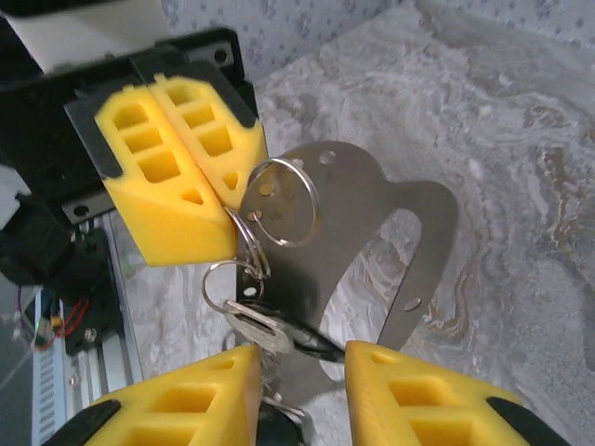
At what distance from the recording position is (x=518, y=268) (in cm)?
34.9

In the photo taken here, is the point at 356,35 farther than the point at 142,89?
Yes

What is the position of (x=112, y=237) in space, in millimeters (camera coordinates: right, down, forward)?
(-281, 21, 544)

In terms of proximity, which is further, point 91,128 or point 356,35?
point 356,35

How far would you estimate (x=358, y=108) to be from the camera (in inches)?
22.44

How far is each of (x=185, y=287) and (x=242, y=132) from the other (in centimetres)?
37.2

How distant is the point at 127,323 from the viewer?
0.44m

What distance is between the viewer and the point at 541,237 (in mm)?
362

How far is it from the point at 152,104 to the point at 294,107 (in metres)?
0.53

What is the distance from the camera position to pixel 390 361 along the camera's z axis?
7.9 cm

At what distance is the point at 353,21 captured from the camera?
0.79 m

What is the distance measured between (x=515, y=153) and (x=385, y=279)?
0.748 feet

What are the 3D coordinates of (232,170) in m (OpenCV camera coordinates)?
(-0.019, -0.016, 0.107)

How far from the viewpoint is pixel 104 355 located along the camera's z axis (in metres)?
0.42

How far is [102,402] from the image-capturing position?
6.4 cm

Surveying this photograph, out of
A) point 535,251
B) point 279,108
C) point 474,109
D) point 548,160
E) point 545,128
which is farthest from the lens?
point 279,108

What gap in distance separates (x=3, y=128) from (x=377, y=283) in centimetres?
33.1
